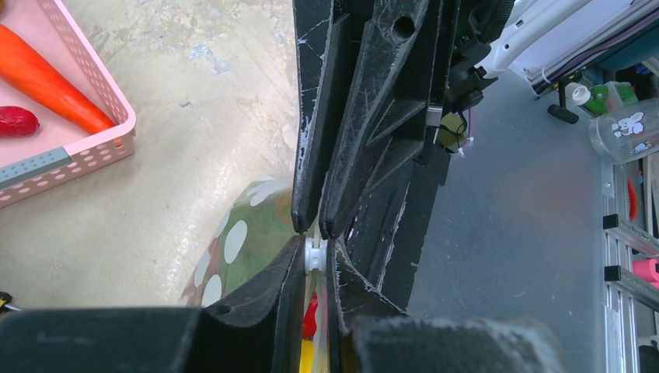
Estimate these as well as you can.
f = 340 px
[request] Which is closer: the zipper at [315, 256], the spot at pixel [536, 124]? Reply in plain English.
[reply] That's the zipper at [315, 256].
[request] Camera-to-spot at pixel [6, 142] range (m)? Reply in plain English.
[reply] Maybe 0.339 m.
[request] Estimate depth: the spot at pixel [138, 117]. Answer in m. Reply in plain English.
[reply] That's 0.401 m.
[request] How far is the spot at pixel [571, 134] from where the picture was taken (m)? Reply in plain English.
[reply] That's 0.737 m.
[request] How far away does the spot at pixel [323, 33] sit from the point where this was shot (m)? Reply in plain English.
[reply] It's 0.130 m away.
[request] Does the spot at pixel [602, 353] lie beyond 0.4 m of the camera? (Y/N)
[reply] Y
